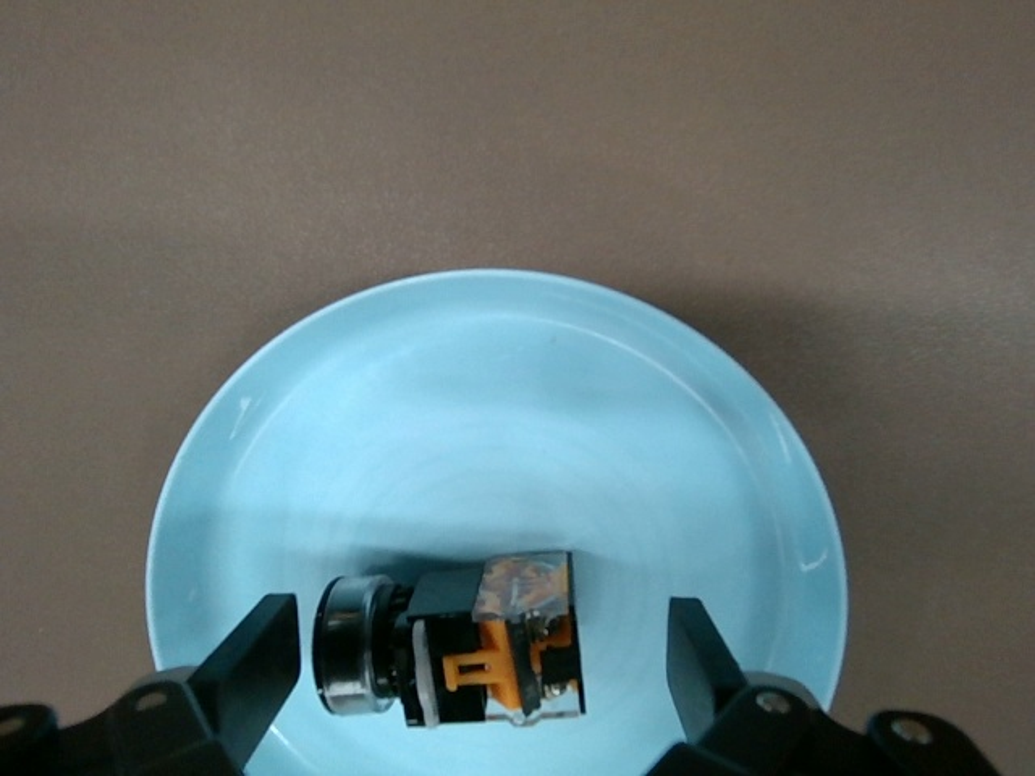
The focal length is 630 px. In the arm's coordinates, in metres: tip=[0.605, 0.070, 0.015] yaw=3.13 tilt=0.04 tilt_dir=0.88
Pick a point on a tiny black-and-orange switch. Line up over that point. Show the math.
Tiny black-and-orange switch: pixel (485, 665)
Spot straight below the gripper: (483, 631)
Error right in the image ≈ 0.001 m
Error up in the image ≈ -0.002 m
Image right, in the arm's axes = (cos(yaw), sin(yaw)) = (cos(3.13), sin(3.13)) = (-1.000, 0.012)
Image up, in the arm's axes = (-sin(yaw), cos(yaw)) = (-0.012, -1.000)
Move = error right × image right + error up × image up = 0.001 × (-1.000, 0.012) + (-0.002) × (-0.012, -1.000) = (-0.001, 0.002) m
New position = tip + move = (0.605, 0.070) + (-0.001, 0.002) = (0.604, 0.072) m
Length of the move = √((-0.001)² + 0.002²) = 0.002 m
Lined up already (within 0.02 m)? 0.002 < 0.02, so yes
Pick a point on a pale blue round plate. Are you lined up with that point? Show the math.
Pale blue round plate: pixel (485, 406)
Spot straight below the gripper: (483, 631)
Error right in the image ≈ 0.000 m
Error up in the image ≈ 0.057 m
Image right, in the arm's axes = (cos(yaw), sin(yaw)) = (cos(3.13), sin(3.13)) = (-1.000, 0.012)
Image up, in the arm's axes = (-sin(yaw), cos(yaw)) = (-0.012, -1.000)
Move = error right × image right + error up × image up = 0.000 × (-1.000, 0.012) + 0.057 × (-0.012, -1.000) = (-0.001, -0.057) m
New position = tip + move = (0.605, 0.070) + (-0.001, -0.057) = (0.604, 0.013) m
Length of the move = √((-0.001)² + (-0.057)²) = 0.057 m
Lined up (within 0.02 m)? 0.057 ≥ 0.02, so no
